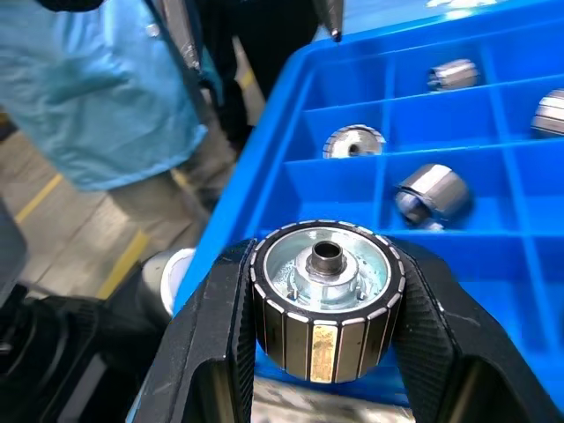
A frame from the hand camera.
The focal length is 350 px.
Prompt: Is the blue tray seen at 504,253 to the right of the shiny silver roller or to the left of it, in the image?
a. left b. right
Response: b

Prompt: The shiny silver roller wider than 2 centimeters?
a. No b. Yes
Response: b

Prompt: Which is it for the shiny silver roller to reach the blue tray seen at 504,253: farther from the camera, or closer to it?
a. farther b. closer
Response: a

